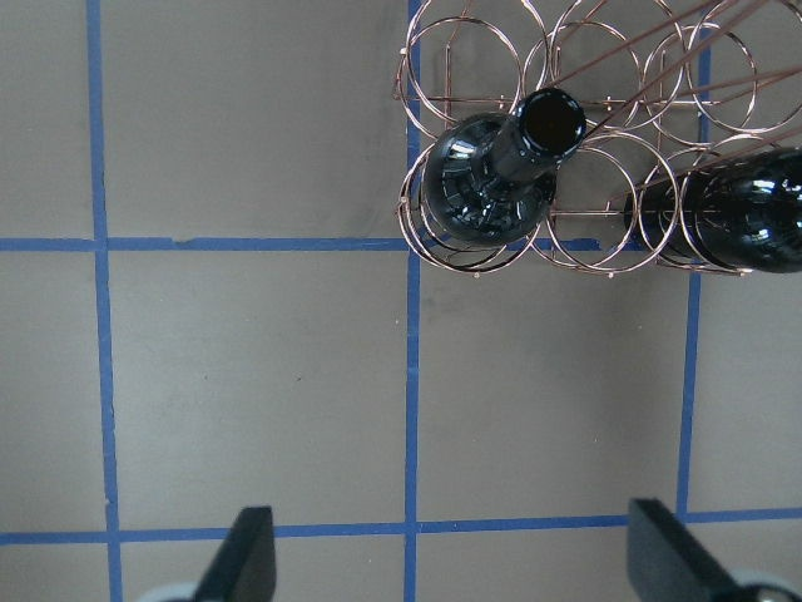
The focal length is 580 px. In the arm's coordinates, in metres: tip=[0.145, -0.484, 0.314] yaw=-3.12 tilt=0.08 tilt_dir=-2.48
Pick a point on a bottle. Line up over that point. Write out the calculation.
Bottle: at (491, 168)
Going straight down, the gripper lands at: (396, 354)
Gap right in the picture ≈ 0.037 m
Gap up in the picture ≈ 0.114 m
Picture right, in the arm's axes = (cos(yaw), sin(yaw)) = (cos(-3.12), sin(-3.12)) = (-1.000, -0.022)
Picture up, in the arm's axes = (-sin(yaw), cos(yaw)) = (0.022, -1.000)
Move = gap right * picture right + gap up * picture up = 0.037 * (-1.000, -0.022) + 0.114 * (0.022, -1.000) = (-0.034, -0.115) m
New position = tip + move = (0.145, -0.484) + (-0.034, -0.115) = (0.111, -0.599) m
Distance to move = sqrt((-0.034)^2 + (-0.115)^2) = 0.120 m
Already lined up (within 0.02 m)? 0.120 >= 0.02, so no
